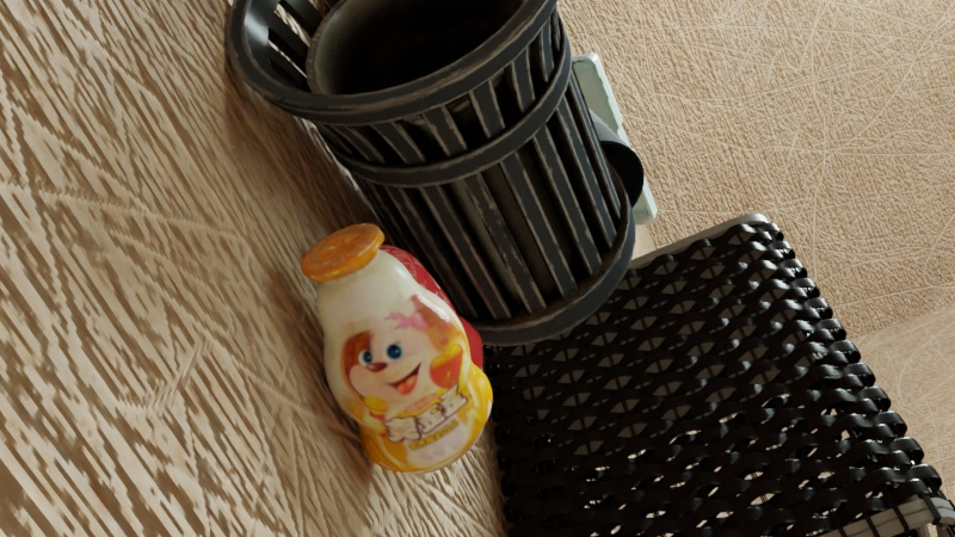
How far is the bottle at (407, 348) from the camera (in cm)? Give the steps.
Edge pixels: (327, 235), (458, 459)
Actual span ≈ 11.3 cm
Span in pixels = √((458 - 327)² + (459 - 235)²) = 259 px
Focal length ≈ 1100 px
Depth = focal length · actual span / span in pixels = 1100 · 11.3 / 259 = 48.0 cm
